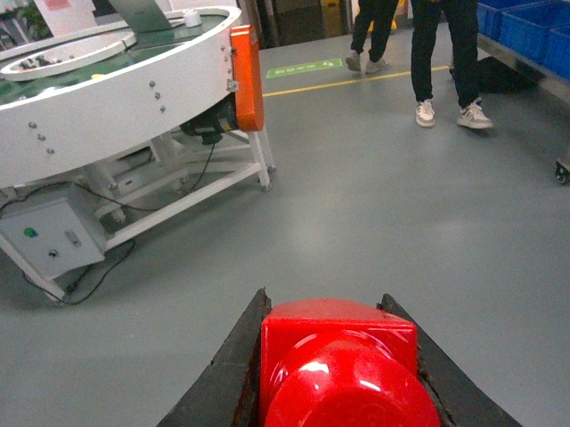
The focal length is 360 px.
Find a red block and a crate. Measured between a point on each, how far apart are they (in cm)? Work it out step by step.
Red block: pixel (339, 358), depth ~ 6.5 cm
Crate: pixel (557, 60), depth ~ 163.5 cm
Difference across the image ~ 144.7 cm
Depth difference = 163.5 - 6.5 = 157.0 cm
Straight-line distance = sqrt(difference across the image**2 + depth difference**2) = sqrt(144.7**2 + 157.0**2) = 213.5 cm
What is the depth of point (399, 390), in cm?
7.5
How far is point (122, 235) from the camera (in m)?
1.635
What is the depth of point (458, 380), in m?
0.068
